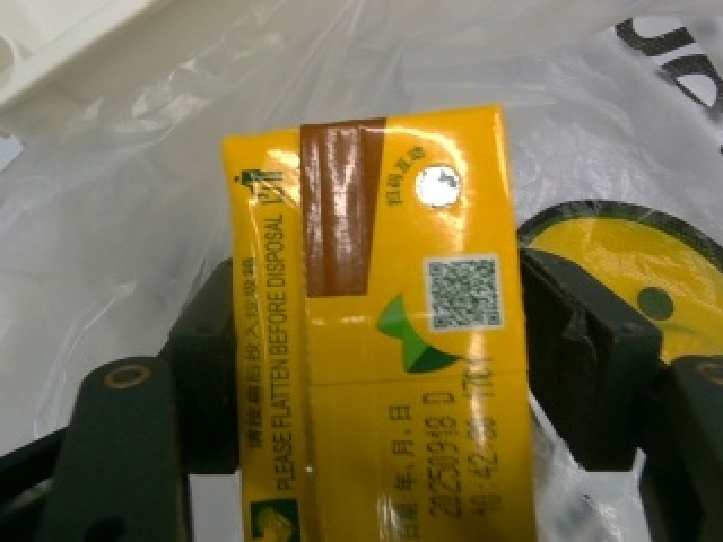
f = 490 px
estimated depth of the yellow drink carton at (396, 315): 6 cm.
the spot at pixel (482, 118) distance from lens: 7 cm.
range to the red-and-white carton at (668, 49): Red-and-white carton not visible.
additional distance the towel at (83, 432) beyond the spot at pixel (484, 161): Not in frame.
